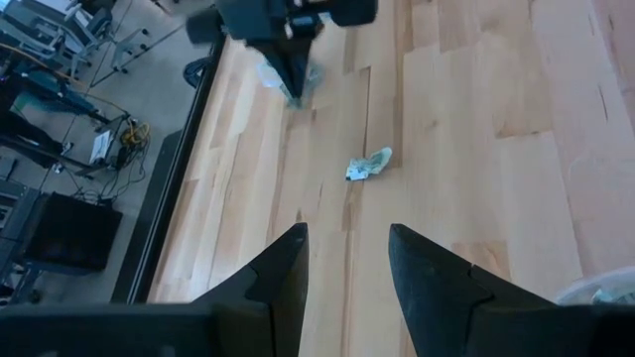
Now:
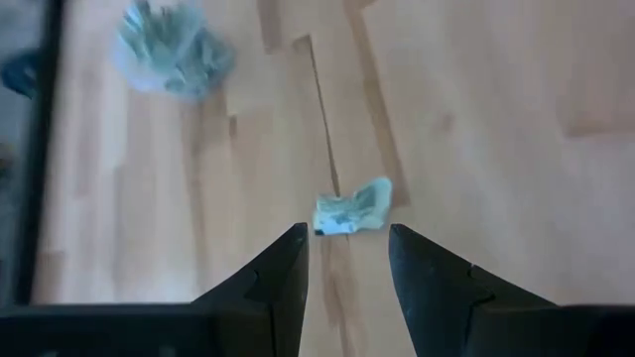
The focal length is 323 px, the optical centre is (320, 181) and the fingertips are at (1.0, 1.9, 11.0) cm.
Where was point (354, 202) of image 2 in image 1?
[370, 160]
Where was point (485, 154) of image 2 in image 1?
[449, 143]
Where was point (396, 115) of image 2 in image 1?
[407, 118]
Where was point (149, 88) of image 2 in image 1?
[271, 86]
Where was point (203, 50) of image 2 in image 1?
[307, 69]
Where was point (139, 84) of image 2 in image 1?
[265, 82]
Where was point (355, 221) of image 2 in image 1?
[368, 171]
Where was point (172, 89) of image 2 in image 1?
[283, 89]
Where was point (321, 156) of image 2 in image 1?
[360, 136]
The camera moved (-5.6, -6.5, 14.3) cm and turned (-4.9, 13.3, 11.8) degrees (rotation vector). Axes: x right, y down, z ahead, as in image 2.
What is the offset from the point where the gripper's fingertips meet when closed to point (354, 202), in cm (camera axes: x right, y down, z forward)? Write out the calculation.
Same point in image 1: (370, 160)
Lens distortion: small
Corrected for the turn = (370, 160) rotated by (4.9, -13.3, -11.8) degrees = (287, 130)
Shift in y = 130 − 202 = -72 px
Pixels from centre = 130 − 181 = -51 px
Depth = (focal length × move down − pixels from centre × move ahead) / shift = (323 × (-6.5) − (-51) × 14.3) / (-72) = (-2099.5 − (-729.3)) / (-72) = -1370.2 / (-72) = 19.0 cm
Right of the camera = (x − centre x) × depth / focal length = (354 − 320) × 19.0 / 323 = 2.0 cm
Down from the camera = (y − centre y) × depth / focal length = (202 − 181) × 19.0 / 323 = 1.2 cm
Offset = (right, down, depth) − fingertips = (2.0, 1.2, 19.0) − (1.0, 1.9, 11.0) = (1.0, -0.7, 8.0) cm
If I closed now, would that point be between the fingertips? no
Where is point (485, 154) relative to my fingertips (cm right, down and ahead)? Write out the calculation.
Same point in image 1: (449, 143)
Lens distortion: small
Corrected for the turn = (449, 143) rotated by (4.9, -13.3, -11.8) degrees = (357, 101)
Shift in x = 357 − 485 = -128 px
Pixels from centre = 357 − 320 = 37 px
Depth = (focal length × move right − pixels from centre × move ahead) / shift = (323 × (-5.6) − 37 × 14.3) / (-128) = (-1808.8 − 529.1) / (-128) = -2337.9 / (-128) = 18.3 cm
Right of the camera = (x − centre x) × depth / focal length = (485 − 320) × 18.3 / 323 = 9.3 cm
Down from the camera = (y − centre y) × depth / focal length = (154 − 181) × 18.3 / 323 = -1.5 cm
Offset = (right, down, depth) − fingertips = (9.3, -1.5, 18.3) − (1.0, 1.9, 11.0) = (8.3, -3.4, 7.3) cm
If I closed now, would that point be between the fingertips? no
